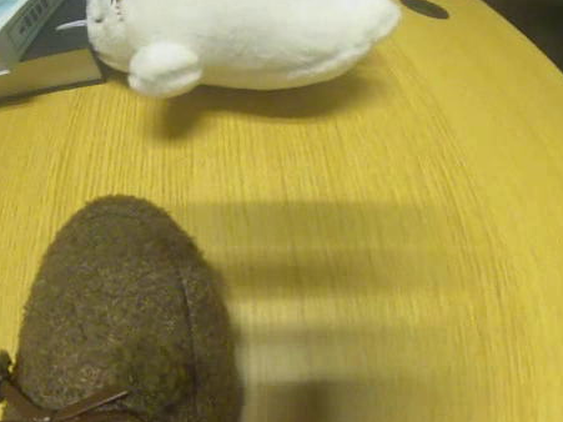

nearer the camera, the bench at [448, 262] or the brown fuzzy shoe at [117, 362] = the brown fuzzy shoe
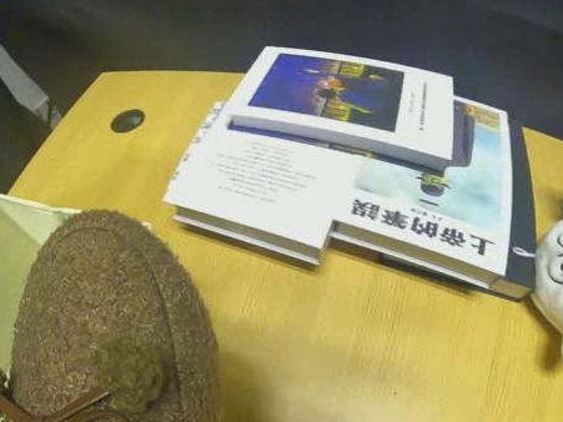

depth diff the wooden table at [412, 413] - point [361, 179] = -7.4 cm
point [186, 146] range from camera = 54.3 cm
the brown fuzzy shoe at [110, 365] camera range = 9.8 cm
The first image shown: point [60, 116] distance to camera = 25.1 cm
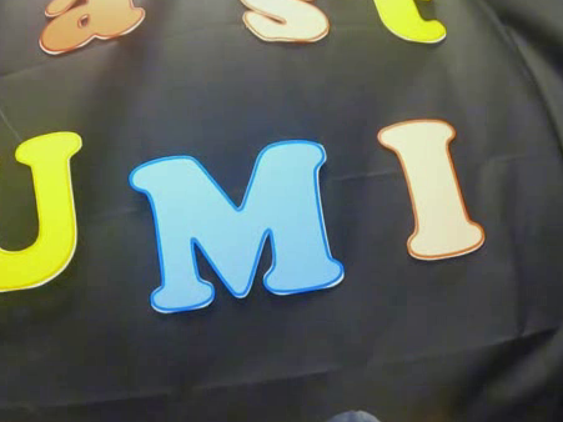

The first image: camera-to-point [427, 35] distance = 34.5 cm
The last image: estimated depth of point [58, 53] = 71.2 cm
